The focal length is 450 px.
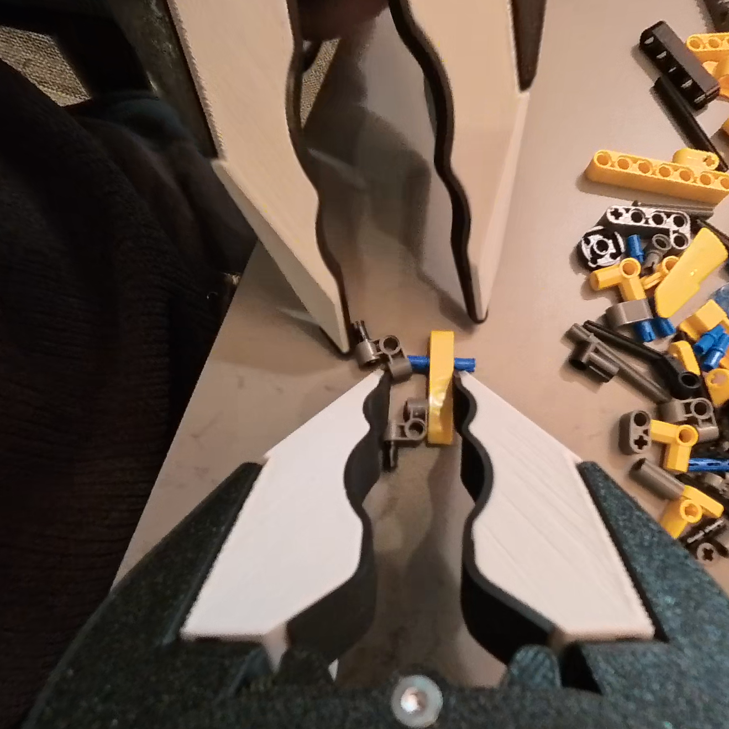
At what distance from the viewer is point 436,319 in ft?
0.534

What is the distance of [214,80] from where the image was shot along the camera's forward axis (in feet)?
0.387

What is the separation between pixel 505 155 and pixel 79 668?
0.457 feet

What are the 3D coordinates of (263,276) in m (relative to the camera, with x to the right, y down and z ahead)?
(-0.033, -0.029, 0.172)

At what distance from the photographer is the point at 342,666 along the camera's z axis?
0.433 feet

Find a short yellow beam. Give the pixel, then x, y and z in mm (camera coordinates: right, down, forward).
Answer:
(440, 394), at (28, 11, 149)

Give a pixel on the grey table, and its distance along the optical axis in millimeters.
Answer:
(557, 234), 168 millimeters

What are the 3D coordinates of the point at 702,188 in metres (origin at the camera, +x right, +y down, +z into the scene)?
(0.130, -0.066, 0.161)

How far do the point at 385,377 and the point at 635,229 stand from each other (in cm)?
11.2

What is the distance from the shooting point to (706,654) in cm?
5.0

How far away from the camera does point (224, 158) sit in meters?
0.125

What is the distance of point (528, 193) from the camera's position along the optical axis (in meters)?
0.174

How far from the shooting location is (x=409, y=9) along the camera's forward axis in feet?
0.369

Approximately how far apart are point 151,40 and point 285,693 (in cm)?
13.1

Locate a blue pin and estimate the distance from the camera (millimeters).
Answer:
[417, 363], 154 millimeters

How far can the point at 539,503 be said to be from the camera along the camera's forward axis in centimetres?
7.8
